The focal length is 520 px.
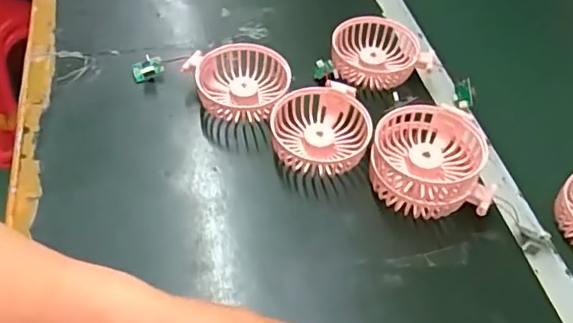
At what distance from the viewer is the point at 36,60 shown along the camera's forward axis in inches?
20.94

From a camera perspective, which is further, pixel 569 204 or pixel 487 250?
pixel 569 204

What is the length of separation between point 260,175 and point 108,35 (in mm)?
239

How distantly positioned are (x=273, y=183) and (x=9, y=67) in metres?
0.879

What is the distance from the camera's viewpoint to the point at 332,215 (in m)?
0.443

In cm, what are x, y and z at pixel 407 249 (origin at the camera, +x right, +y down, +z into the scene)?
(9.8, 7.1, 42.3)

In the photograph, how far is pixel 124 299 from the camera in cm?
27.7

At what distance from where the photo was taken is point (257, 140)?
0.497 m

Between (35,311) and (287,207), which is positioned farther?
(287,207)

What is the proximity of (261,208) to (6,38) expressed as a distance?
0.862 meters

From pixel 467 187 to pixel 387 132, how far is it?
83 millimetres

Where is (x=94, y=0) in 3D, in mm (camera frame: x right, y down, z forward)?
(-215, -181, 589)

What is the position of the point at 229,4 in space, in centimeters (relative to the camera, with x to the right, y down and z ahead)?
(-6.7, -18.3, 61.4)

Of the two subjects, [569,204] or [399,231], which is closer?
[399,231]

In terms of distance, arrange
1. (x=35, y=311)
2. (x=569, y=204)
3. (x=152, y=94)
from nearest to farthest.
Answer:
(x=35, y=311) → (x=569, y=204) → (x=152, y=94)

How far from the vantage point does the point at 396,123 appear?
1.511 ft

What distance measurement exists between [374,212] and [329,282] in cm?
7.9

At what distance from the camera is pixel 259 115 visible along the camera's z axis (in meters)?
0.496

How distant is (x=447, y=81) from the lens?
0.574m

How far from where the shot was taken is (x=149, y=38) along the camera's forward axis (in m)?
0.564

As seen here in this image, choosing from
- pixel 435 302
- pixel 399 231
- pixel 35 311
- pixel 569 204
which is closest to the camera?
pixel 35 311

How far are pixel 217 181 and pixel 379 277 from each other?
160 millimetres

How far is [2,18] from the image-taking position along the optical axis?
1.012 metres
